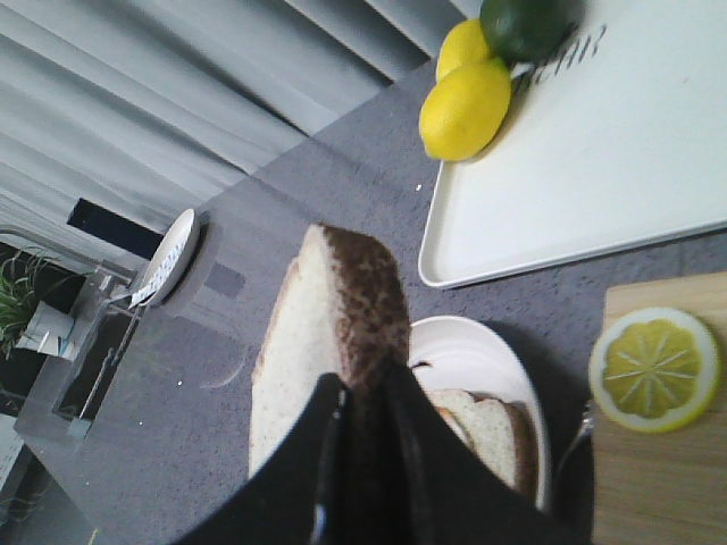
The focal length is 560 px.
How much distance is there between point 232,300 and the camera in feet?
2.59

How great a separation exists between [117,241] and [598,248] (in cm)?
119.6

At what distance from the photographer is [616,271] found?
0.31 m

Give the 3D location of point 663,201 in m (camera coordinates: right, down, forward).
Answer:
(0.167, -0.032, 0.310)

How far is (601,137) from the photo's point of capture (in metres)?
0.37

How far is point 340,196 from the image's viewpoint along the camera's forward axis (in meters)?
0.66

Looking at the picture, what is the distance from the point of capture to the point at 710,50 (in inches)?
13.15

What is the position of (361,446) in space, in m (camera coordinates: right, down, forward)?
(0.000, 0.030, 0.088)

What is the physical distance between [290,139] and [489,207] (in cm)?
51.5

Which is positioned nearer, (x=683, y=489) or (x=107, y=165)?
(x=683, y=489)

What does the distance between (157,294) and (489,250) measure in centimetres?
80.6

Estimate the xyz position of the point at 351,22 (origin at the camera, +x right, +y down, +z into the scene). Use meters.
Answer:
(-0.009, -0.277, 0.657)

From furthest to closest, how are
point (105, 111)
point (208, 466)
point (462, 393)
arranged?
1. point (105, 111)
2. point (208, 466)
3. point (462, 393)

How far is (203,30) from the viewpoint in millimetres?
703

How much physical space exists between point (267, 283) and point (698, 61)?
515mm

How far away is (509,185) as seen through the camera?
420 mm

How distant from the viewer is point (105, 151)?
1.11 metres

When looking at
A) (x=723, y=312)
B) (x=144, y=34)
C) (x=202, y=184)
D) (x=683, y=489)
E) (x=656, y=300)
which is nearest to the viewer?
(x=683, y=489)

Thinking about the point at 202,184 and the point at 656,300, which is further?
the point at 202,184

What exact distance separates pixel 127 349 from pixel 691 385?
3.607 ft

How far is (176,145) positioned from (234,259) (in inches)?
11.62

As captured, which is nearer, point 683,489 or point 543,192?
point 683,489

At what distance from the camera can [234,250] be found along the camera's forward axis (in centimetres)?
88.2
